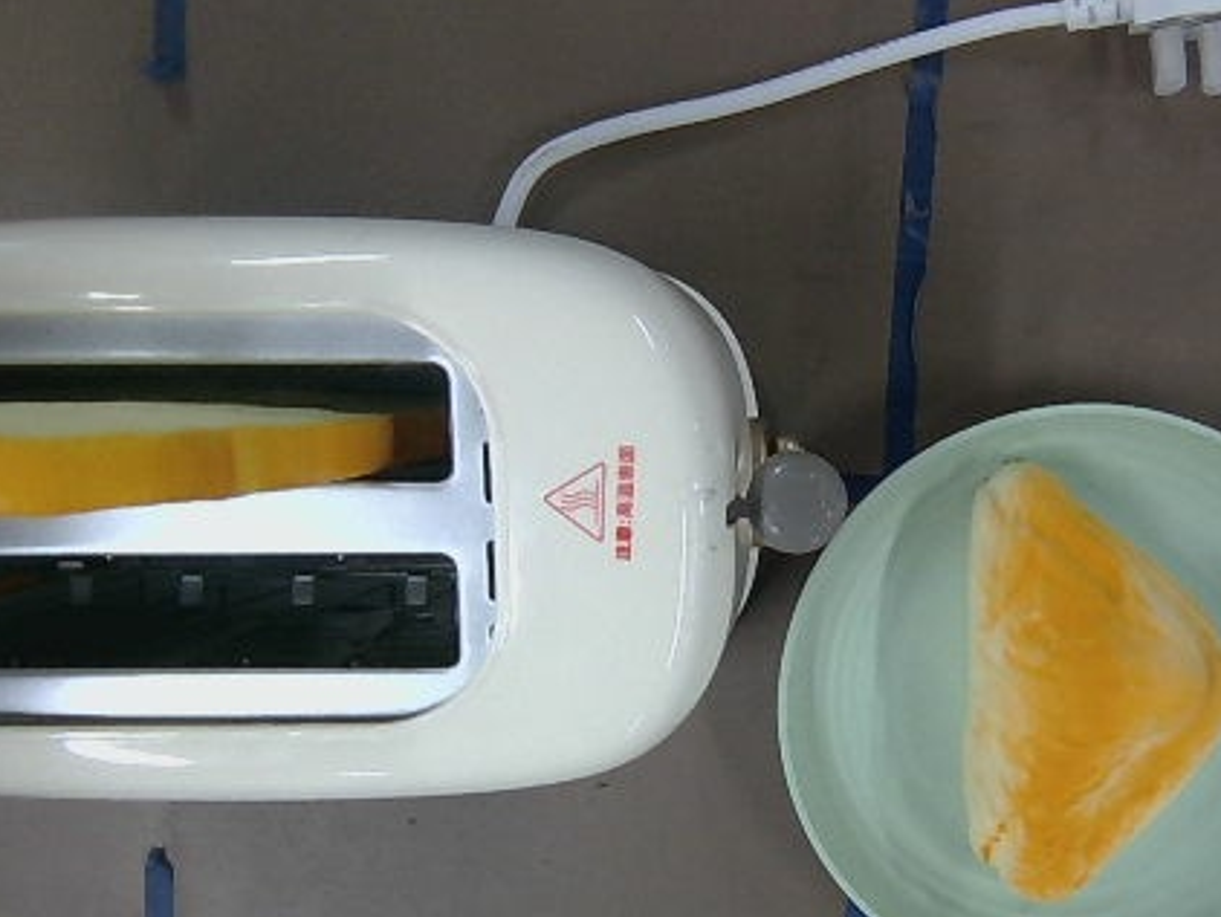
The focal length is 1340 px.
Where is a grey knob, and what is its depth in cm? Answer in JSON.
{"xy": [802, 493], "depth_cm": 31.3}
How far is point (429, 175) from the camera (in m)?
0.433
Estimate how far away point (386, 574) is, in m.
0.340
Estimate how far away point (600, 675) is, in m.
0.299
